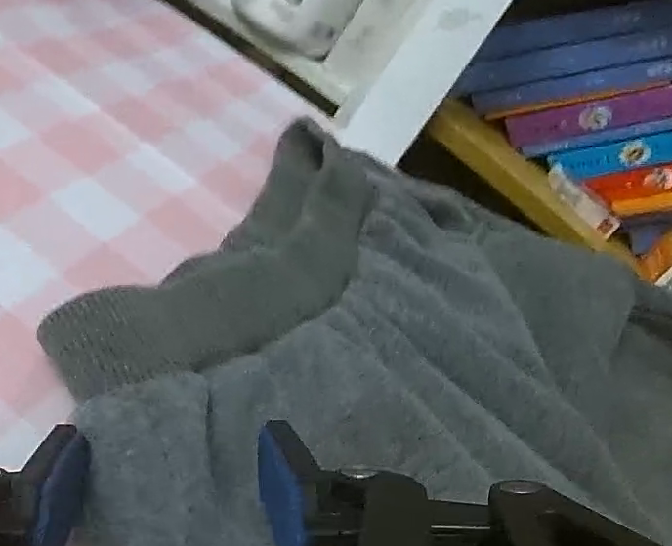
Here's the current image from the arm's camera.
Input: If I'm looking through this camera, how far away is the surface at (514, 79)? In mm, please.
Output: roughly 484 mm
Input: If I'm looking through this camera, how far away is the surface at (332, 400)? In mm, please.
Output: roughly 199 mm
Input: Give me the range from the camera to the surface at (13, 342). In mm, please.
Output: roughly 174 mm
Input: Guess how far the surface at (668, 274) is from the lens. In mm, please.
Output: roughly 449 mm
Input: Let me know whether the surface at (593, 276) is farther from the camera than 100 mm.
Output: yes
